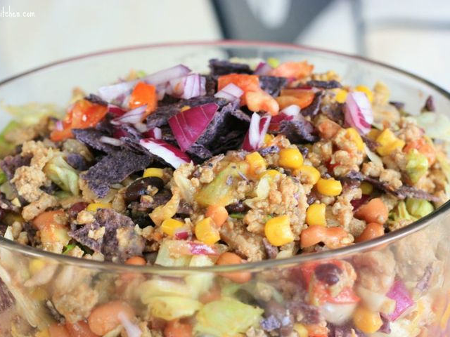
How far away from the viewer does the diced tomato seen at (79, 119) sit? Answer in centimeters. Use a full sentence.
In this image, the depth of the diced tomato seen at (79, 119) is roughly 42.6 cm.
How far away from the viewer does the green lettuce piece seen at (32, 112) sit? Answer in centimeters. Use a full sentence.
In this image, the depth of the green lettuce piece seen at (32, 112) is roughly 47.3 cm.
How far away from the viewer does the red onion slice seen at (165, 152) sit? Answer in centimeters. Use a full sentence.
In this image, the depth of the red onion slice seen at (165, 152) is roughly 37.4 cm.
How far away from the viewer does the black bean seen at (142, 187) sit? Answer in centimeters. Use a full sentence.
In this image, the depth of the black bean seen at (142, 187) is roughly 35.9 cm.
